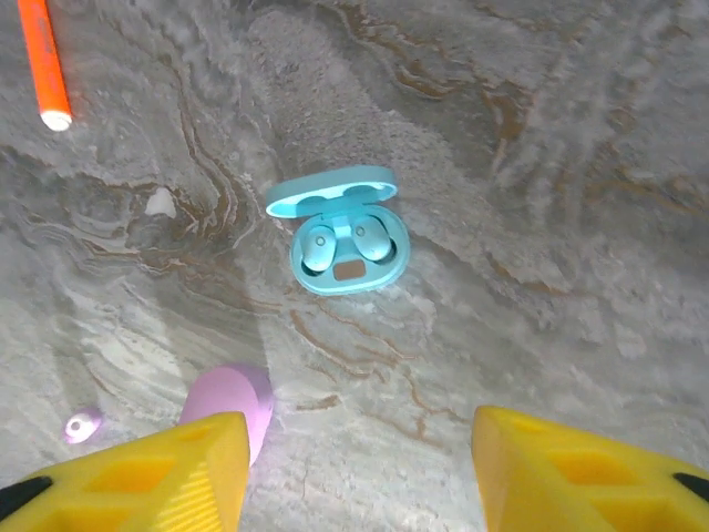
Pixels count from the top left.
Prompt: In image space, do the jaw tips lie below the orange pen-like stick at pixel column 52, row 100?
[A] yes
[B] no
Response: A

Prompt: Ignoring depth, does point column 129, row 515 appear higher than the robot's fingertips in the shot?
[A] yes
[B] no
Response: B

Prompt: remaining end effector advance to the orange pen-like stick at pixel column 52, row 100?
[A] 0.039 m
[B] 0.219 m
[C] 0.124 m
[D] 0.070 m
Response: B

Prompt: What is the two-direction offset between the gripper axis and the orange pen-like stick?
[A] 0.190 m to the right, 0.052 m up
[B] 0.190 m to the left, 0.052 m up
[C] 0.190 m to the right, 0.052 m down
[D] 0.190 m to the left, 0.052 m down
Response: B

